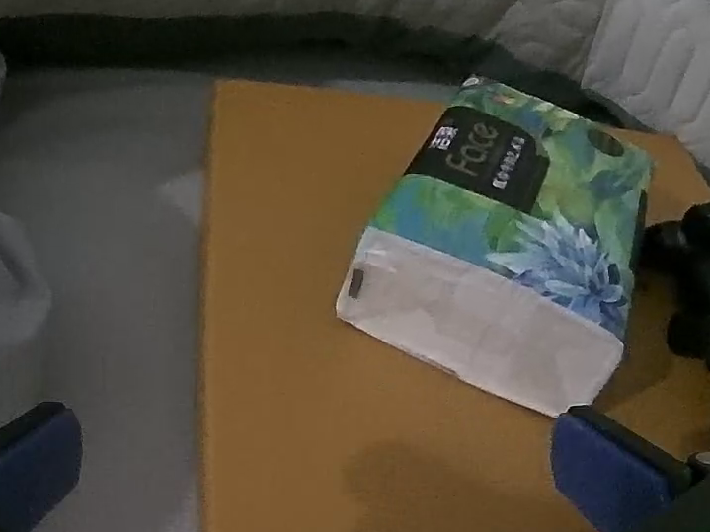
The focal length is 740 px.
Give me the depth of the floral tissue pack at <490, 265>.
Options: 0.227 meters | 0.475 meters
0.227 meters
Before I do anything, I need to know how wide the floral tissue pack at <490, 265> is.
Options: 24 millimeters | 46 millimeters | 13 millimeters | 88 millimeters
88 millimeters
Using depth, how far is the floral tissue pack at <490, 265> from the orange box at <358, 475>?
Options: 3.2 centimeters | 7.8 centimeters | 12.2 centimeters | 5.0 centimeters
7.8 centimeters
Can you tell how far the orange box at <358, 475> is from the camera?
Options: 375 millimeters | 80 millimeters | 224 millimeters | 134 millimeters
224 millimeters
